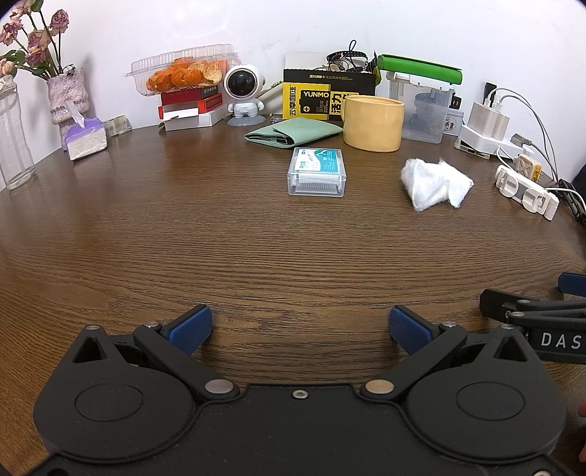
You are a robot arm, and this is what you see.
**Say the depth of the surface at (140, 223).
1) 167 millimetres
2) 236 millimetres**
2)

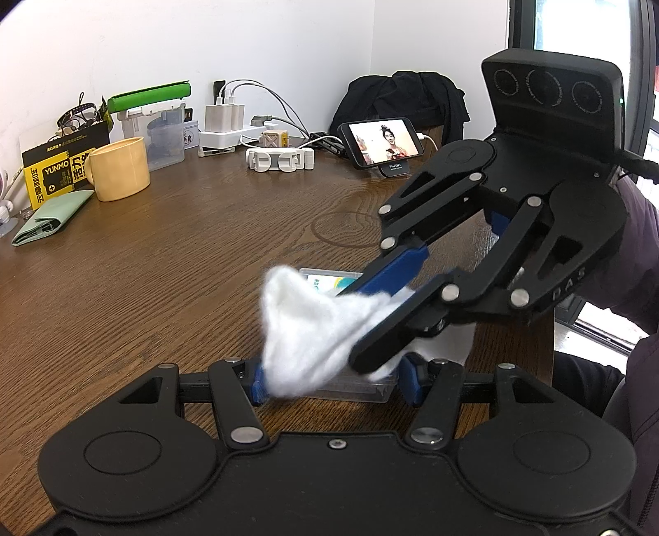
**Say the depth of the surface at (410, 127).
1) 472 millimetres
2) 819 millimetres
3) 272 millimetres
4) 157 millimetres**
1)

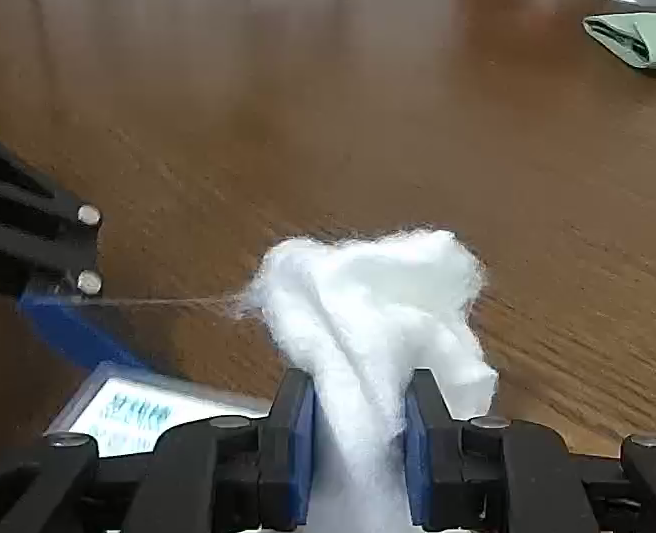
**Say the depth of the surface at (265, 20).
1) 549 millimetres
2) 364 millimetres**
1)

